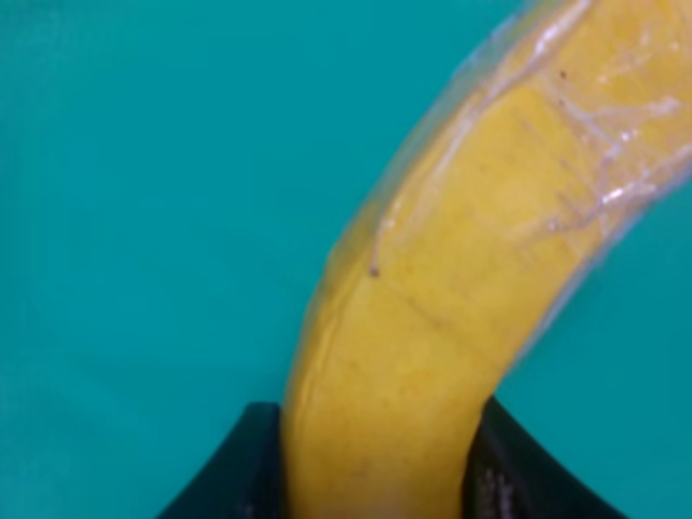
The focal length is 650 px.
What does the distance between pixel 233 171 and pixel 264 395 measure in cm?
8.7

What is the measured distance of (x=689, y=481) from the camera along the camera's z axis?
273 millimetres

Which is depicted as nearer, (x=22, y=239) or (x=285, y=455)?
(x=285, y=455)

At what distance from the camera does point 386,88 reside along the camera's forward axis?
243 millimetres

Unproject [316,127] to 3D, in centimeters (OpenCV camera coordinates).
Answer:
(-1.0, -5.1, 24.4)

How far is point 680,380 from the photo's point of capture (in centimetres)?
26.6

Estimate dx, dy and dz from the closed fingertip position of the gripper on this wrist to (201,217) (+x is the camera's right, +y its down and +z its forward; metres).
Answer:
(-0.058, -0.048, 0.124)

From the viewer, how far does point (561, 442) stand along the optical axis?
0.265 metres

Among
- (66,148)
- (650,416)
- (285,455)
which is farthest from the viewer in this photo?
(650,416)

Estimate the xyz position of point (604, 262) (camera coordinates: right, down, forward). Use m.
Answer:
(0.102, -0.001, 0.257)

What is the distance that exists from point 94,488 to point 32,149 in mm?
129

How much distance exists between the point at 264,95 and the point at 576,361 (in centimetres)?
16.0

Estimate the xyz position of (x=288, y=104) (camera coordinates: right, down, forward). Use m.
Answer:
(-0.021, -0.059, 0.242)

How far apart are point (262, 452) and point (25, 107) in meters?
0.184

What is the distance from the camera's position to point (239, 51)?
0.237m

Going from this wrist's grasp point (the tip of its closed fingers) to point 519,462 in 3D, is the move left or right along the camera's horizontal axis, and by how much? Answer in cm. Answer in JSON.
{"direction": "right", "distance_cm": 2.0}

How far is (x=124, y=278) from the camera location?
0.801ft

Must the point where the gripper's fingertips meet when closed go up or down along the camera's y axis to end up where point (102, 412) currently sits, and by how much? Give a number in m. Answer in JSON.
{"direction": "down", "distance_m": 0.026}

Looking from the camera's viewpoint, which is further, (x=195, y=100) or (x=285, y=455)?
(x=195, y=100)

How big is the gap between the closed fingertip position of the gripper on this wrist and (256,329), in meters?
0.137

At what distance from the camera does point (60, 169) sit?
235 mm

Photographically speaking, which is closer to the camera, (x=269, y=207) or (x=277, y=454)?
(x=277, y=454)

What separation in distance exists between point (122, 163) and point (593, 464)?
219 mm

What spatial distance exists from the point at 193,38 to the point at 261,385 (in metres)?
0.131

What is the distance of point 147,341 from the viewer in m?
0.249

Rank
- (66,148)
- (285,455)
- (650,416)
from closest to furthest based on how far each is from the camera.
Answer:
(285,455) < (66,148) < (650,416)

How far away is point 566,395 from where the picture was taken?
26.3 centimetres
